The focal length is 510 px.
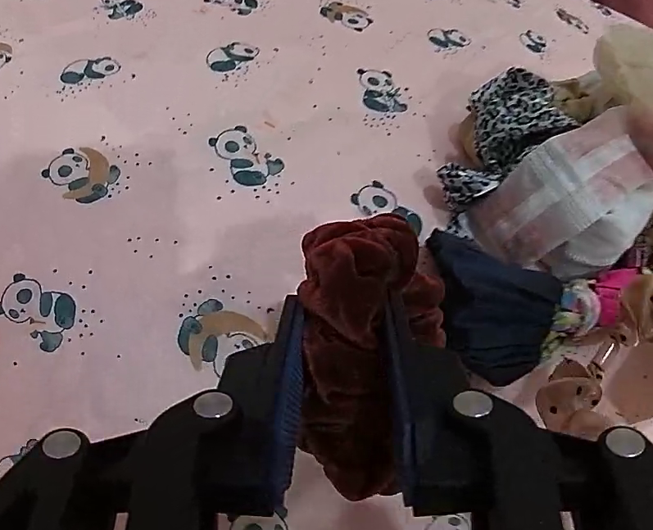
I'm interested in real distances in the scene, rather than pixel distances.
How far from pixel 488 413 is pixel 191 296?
137 mm

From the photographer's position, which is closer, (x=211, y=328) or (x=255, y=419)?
(x=255, y=419)

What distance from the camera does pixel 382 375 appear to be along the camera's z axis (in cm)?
11.0

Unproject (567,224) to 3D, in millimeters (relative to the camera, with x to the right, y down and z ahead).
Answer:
(98, -14, 189)

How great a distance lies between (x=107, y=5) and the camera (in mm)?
268

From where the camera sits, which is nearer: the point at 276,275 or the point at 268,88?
the point at 276,275

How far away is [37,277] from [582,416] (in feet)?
0.66

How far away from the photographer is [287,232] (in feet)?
0.70

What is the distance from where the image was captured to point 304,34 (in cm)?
28.3

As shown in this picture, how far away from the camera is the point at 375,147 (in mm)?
245

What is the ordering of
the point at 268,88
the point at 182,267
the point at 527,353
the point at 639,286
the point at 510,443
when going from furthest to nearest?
1. the point at 268,88
2. the point at 182,267
3. the point at 527,353
4. the point at 639,286
5. the point at 510,443

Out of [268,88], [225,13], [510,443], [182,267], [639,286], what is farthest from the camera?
[225,13]

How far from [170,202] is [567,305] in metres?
0.17

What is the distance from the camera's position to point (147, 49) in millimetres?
253

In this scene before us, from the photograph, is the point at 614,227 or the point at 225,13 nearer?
the point at 614,227

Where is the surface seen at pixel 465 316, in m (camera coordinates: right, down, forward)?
(0.047, 0.019, 0.168)

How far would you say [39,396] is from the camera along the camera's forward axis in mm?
158

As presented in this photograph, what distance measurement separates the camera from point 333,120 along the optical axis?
24.9cm

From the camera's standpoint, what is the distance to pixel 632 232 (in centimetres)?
19.2

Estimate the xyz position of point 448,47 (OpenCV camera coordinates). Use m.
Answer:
(0.081, -0.141, 0.303)

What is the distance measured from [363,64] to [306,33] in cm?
4.3

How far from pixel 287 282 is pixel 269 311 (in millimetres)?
15
